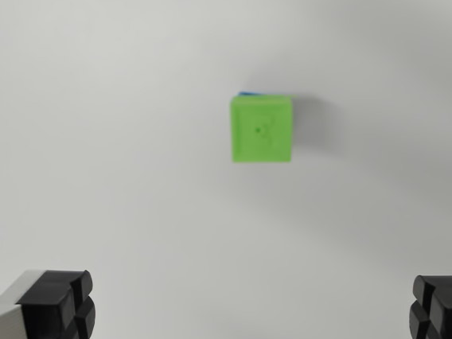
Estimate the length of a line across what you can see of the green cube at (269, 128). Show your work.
Actual size: about 5.3 cm
Edge pixels: (231, 128), (291, 128)
Size in the image = 291 - 231 = 60 px
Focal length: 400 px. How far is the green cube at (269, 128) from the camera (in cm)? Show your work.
Distance = focal length * actual size / size in the image = 400 * 5.3 / 60 = 35.3 cm
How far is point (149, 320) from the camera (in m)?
0.54
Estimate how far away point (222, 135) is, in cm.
46.9
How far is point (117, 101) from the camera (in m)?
0.46
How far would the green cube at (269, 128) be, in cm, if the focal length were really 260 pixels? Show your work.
Distance = focal length * actual size / size in the image = 260 * 5.3 / 60 = 23.0 cm
